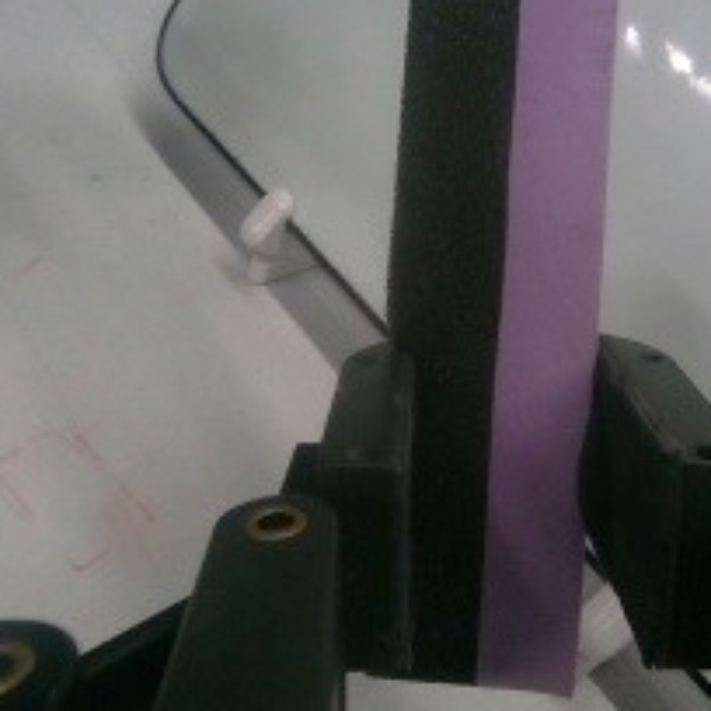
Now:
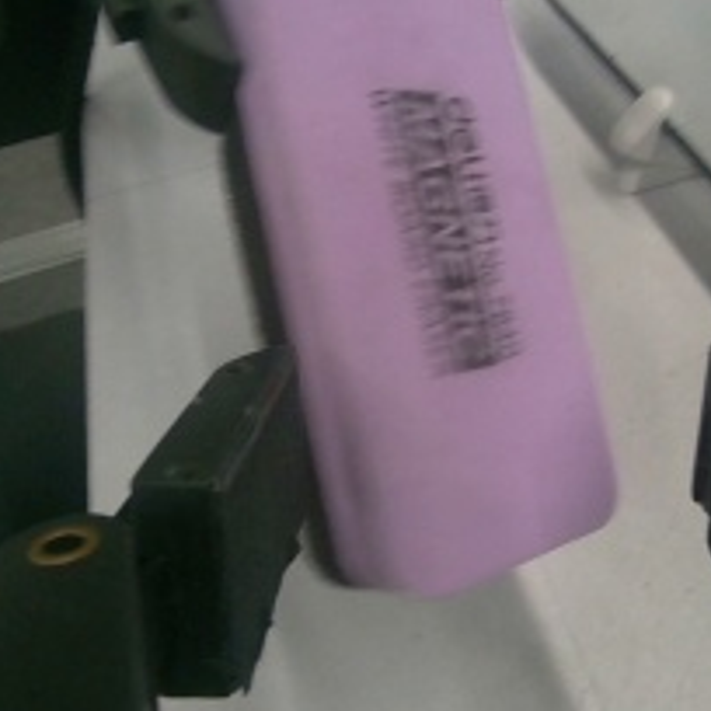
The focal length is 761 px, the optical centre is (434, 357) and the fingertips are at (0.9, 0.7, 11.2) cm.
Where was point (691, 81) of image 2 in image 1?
[308, 188]
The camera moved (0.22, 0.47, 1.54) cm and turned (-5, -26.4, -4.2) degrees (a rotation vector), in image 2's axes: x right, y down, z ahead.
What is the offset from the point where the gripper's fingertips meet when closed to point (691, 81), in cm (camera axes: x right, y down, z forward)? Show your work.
In image 1: (308, 188)
Lens distortion: small
Corrected for the turn = (308, 188) rotated by (5, 26.4, 4.2) degrees = (684, 112)
Parallax in y = 112 - 81 = 31 px
Pixels from centre = 112 - 357 = -245 px
Depth = (focal length × move down - pixels from centre × move ahead) / parallax = (761 × 0.47 - (-245) × 1.54) / 31 = (357.67 - (-377.3)) / 31 = 734.97 / 31 = 23.7 cm
Right of the camera = (x - centre x) × depth / focal length = (691 - 434) × 23.7 / 761 = 8.0 cm
Down from the camera = (y - centre y) × depth / focal length = (81 - 357) × 23.7 / 761 = -8.6 cm
Offset = (right, down, depth) - fingertips = (8.0, -8.6, 23.7) - (0.9, 0.7, 11.2) = (7.1, -9.3, 12.5) cm
Between the fingers? no
